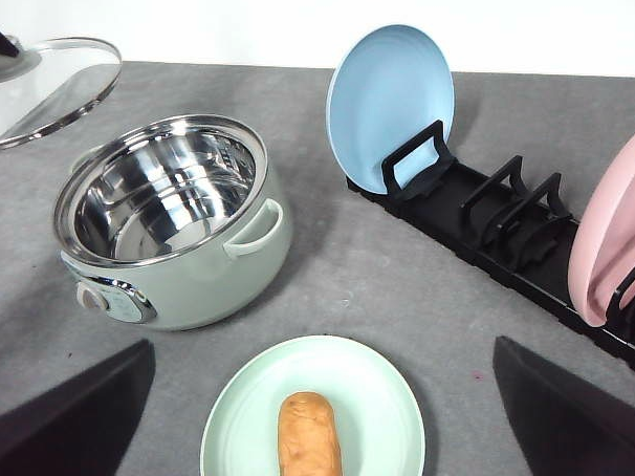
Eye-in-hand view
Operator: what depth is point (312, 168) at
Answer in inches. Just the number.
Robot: 28
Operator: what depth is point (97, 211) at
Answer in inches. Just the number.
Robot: 22
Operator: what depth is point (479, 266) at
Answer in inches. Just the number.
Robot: 21
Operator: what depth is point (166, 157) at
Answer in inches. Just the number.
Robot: 23
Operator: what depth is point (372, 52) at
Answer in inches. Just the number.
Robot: 22
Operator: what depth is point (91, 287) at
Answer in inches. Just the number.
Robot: 19
